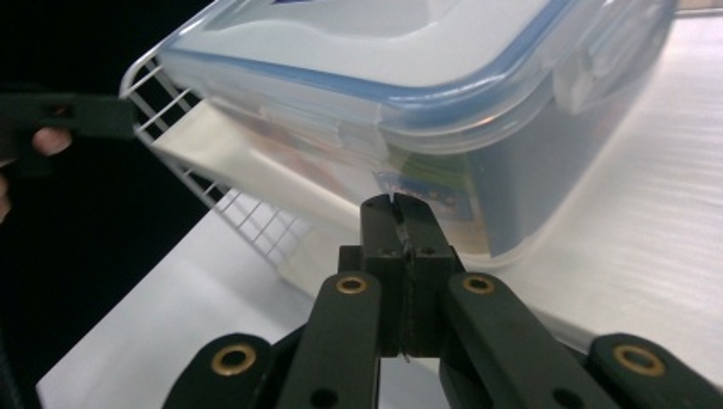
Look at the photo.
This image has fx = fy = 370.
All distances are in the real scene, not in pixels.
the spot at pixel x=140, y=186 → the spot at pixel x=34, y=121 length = 81.9 cm.
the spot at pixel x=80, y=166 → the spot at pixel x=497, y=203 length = 99.8 cm.
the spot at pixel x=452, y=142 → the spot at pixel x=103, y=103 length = 22.9 cm.
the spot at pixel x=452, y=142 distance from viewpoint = 8.3 cm.
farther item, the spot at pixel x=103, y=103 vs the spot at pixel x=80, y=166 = The spot at pixel x=80, y=166.
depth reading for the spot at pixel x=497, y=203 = 11.3 cm.
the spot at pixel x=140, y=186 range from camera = 94.8 cm.
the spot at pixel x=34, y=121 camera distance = 21.8 cm.
